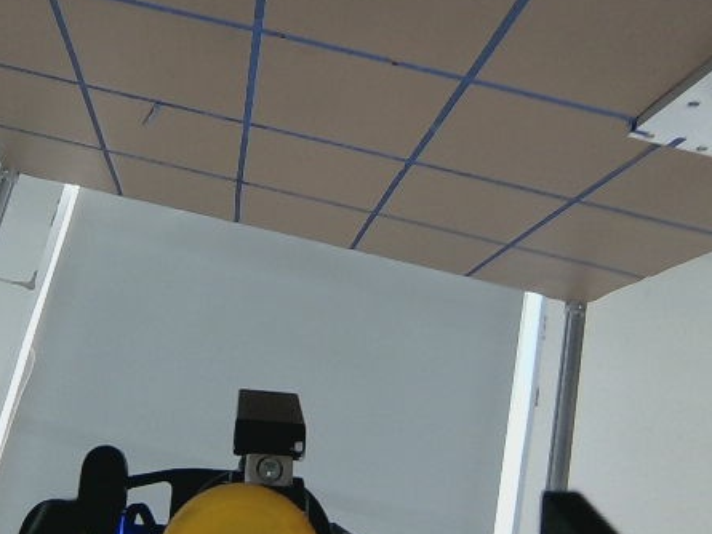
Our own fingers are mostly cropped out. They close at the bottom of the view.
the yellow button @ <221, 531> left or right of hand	left
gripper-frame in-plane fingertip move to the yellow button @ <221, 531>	0.026 m left; 0.081 m down
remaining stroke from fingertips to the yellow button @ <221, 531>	0.147 m
